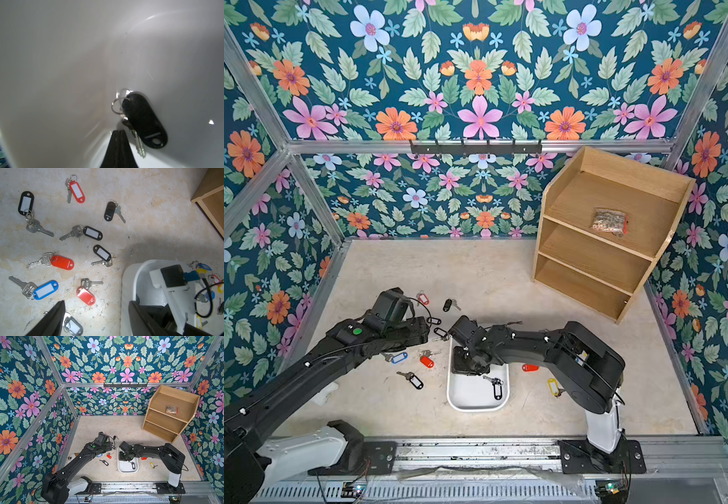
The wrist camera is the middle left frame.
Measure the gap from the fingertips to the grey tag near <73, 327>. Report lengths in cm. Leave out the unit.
15.3
